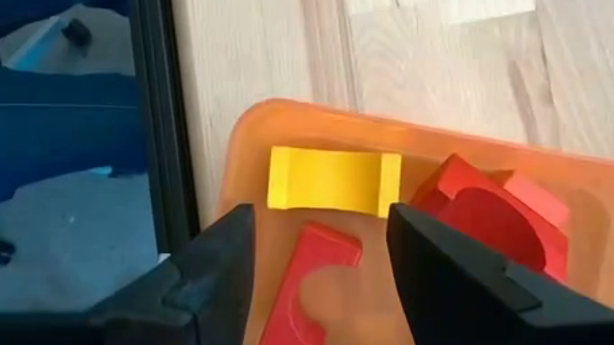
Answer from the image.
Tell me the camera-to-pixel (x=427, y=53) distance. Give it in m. Depth: 0.229 meters.
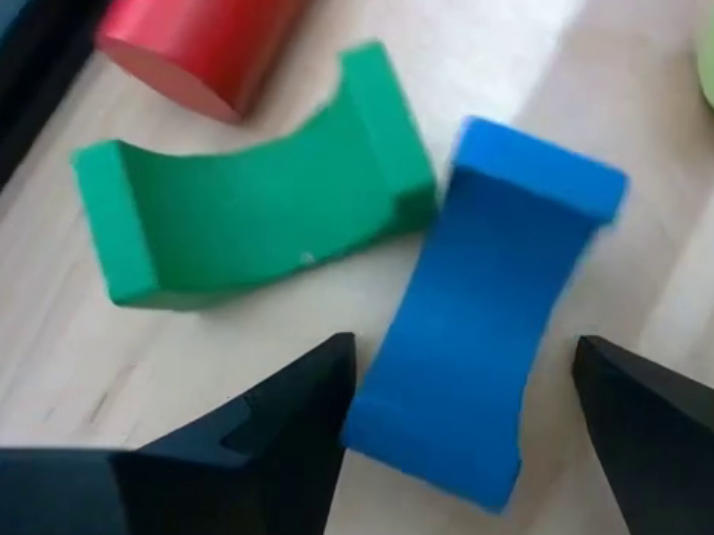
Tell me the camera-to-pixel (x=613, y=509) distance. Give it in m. Depth: 0.095 meters.
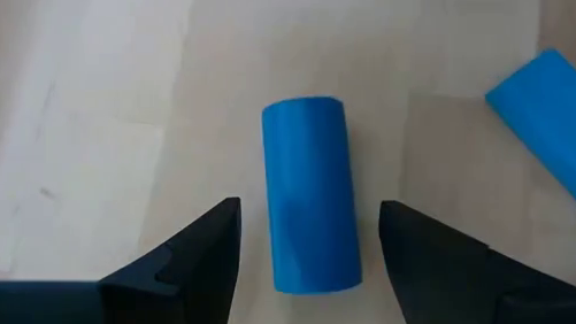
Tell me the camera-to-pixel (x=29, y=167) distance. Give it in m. Depth: 0.144 meters.
